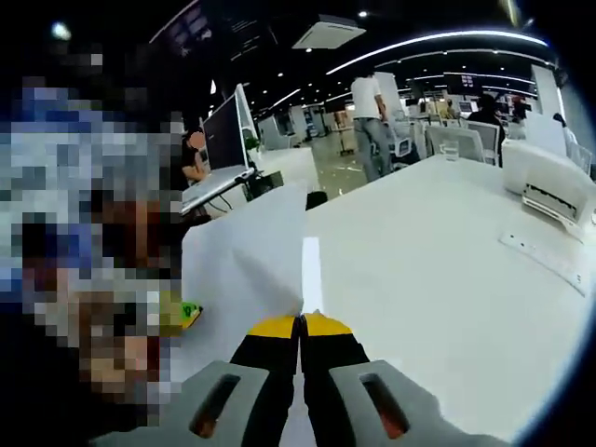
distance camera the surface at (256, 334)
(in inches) 3.2 in.
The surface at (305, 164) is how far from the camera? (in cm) 196.4 cm.
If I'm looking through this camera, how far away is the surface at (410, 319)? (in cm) 19.2 cm.
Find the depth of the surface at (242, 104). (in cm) 283.7 cm.
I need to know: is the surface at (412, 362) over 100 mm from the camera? Yes.
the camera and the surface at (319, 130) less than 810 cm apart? Yes.
